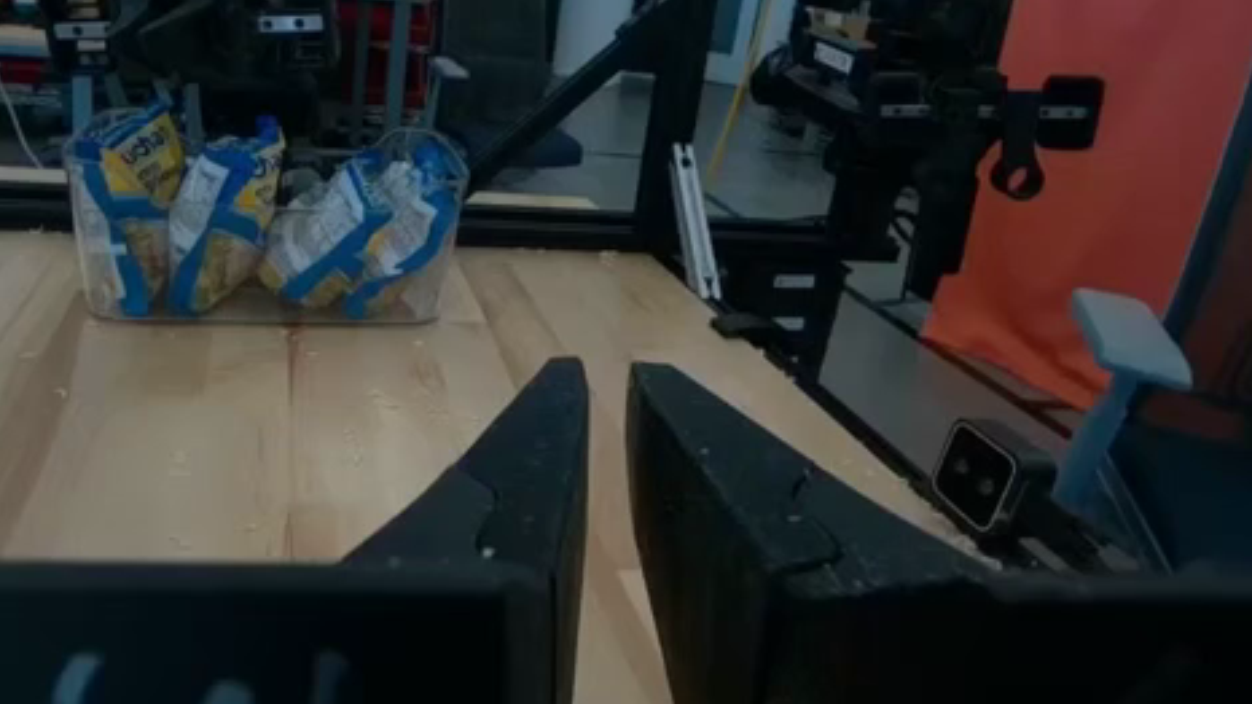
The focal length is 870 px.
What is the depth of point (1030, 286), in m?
2.713
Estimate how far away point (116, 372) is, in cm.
49.4
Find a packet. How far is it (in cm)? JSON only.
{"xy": [227, 200], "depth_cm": 53.3}
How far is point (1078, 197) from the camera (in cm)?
246.6
